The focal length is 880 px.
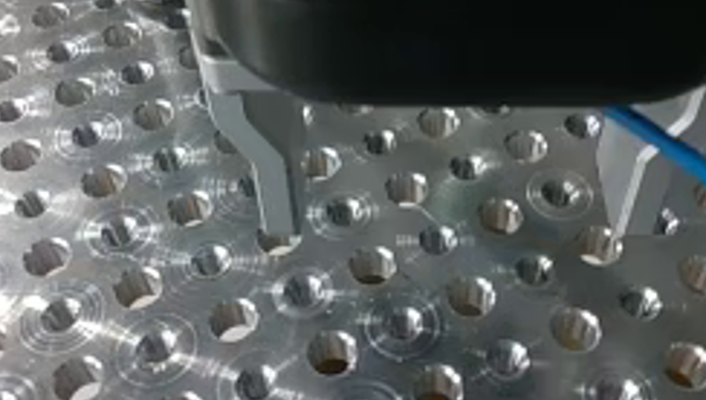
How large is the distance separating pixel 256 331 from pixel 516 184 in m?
0.061

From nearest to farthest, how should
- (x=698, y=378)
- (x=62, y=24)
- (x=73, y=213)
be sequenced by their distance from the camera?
(x=698, y=378) < (x=73, y=213) < (x=62, y=24)

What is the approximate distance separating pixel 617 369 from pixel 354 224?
0.058 metres

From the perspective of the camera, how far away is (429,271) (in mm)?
170

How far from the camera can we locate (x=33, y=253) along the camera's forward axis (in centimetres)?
17.8

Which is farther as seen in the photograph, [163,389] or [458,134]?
[458,134]

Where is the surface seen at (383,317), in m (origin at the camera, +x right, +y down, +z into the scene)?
(0.006, 0.022, 0.165)

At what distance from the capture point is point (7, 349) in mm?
165

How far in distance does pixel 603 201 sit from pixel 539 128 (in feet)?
0.074

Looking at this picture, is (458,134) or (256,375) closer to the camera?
(256,375)

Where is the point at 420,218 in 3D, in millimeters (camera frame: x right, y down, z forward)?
(14, 4, 178)

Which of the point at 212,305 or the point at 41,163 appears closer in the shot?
the point at 212,305

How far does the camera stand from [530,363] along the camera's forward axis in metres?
0.158

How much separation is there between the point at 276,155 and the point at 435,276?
0.042m

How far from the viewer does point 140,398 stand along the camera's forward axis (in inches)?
6.20

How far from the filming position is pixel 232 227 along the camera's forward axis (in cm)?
17.9

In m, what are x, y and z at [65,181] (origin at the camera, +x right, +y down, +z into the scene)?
(-0.060, -0.004, 0.188)

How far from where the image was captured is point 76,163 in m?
0.190

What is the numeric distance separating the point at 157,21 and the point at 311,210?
7.0cm

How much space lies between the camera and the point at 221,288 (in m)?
0.170

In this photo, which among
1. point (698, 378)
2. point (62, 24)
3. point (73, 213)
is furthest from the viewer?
point (62, 24)

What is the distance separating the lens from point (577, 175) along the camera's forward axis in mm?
183
